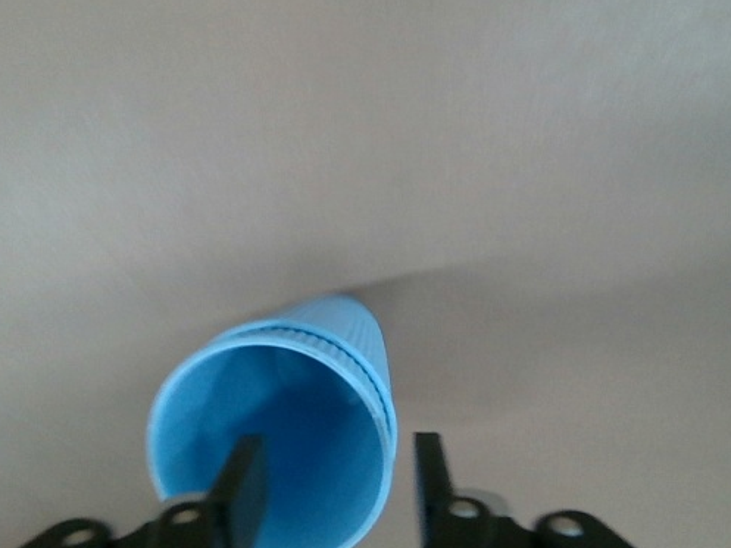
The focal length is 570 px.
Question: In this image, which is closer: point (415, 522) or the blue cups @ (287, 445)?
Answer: The blue cups @ (287, 445).

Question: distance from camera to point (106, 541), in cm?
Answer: 11.1 cm.

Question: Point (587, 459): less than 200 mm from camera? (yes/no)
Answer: No.

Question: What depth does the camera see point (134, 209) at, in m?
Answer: 0.308 m.

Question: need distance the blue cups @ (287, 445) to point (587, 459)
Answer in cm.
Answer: 17.0 cm.

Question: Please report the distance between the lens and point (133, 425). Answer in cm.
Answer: 33.8 cm.

